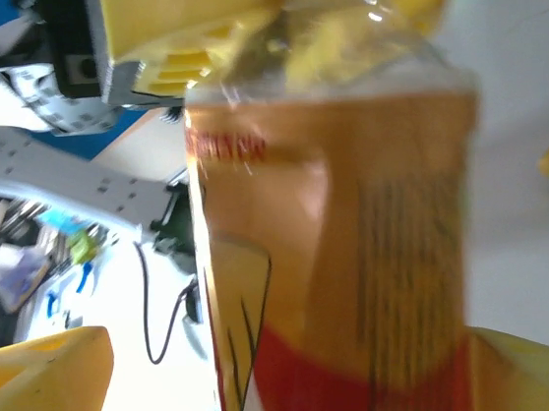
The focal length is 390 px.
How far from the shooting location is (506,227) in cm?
35.3

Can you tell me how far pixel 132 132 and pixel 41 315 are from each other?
1.378 feet

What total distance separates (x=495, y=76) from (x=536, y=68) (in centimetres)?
4.1

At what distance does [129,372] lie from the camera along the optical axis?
0.540 m

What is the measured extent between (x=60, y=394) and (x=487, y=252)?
365 millimetres

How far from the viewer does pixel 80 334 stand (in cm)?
8.5

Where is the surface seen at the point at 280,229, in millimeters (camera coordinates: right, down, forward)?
(1, 3, 55)

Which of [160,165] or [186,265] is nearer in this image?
[186,265]

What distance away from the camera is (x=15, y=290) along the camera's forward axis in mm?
846

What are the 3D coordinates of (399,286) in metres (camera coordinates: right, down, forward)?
(0.019, 0.012, 0.059)

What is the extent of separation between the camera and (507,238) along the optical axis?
0.347 m

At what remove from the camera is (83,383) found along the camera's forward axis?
82mm

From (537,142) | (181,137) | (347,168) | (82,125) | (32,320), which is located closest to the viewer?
(347,168)

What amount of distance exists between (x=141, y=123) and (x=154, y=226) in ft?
1.139

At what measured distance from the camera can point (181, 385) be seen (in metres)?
0.478

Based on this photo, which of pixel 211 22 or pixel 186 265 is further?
pixel 186 265

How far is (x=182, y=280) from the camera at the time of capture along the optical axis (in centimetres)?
58.0
